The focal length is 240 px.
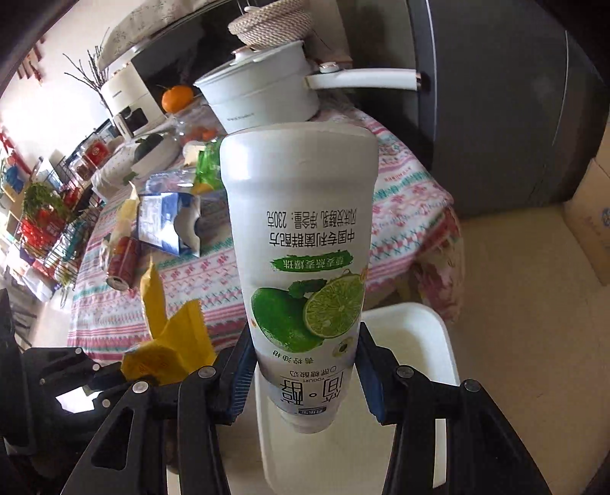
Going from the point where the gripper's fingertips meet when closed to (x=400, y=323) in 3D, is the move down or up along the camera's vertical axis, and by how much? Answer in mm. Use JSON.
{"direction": "down", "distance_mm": 32}

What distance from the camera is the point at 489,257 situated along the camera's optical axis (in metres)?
0.479

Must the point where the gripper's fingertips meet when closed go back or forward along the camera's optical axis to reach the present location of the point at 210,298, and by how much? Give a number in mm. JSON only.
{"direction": "forward", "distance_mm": 133}

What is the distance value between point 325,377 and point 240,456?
544 millimetres

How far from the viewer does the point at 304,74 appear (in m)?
0.322

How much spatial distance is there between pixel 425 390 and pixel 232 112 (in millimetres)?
469

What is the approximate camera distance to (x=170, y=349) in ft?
0.429

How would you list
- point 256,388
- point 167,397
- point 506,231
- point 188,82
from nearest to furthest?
point 167,397 < point 256,388 < point 188,82 < point 506,231

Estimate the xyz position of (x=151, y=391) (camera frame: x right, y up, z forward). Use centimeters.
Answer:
(-5.5, -4.4, 6.1)

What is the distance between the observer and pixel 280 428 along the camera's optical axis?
9.21 inches

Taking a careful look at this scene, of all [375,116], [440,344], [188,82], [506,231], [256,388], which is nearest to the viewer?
[440,344]

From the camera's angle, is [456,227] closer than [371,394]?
No

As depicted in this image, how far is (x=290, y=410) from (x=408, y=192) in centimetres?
24.5

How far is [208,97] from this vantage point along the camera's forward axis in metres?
0.336

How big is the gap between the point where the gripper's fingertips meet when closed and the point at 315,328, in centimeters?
5.7

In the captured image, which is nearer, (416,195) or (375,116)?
(416,195)

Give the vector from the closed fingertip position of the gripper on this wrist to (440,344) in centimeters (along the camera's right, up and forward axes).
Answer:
(14.8, -4.9, 9.1)

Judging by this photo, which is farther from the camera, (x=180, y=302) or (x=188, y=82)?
(x=188, y=82)

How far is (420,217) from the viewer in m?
0.218

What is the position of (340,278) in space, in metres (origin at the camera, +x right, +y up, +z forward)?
(0.010, -0.003, 0.070)

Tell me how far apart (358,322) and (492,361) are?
0.518 m

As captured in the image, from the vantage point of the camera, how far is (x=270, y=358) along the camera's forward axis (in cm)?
8.5

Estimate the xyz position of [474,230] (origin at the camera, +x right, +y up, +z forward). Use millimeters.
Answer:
(466, 102, 524)

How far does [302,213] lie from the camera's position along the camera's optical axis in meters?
0.058

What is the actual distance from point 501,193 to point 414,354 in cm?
51.6

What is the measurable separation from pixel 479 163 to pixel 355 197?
1.698ft

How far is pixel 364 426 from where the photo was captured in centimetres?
26.5
